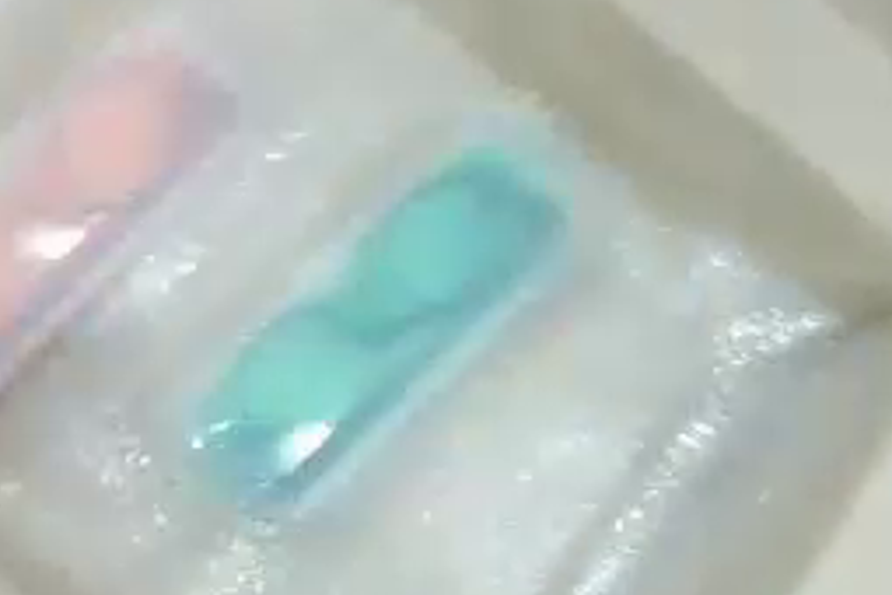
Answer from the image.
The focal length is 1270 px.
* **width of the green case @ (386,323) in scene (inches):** 2
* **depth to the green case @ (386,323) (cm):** 45
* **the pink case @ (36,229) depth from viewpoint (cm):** 43
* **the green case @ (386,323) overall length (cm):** 16
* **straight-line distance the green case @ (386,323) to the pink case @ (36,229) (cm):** 13
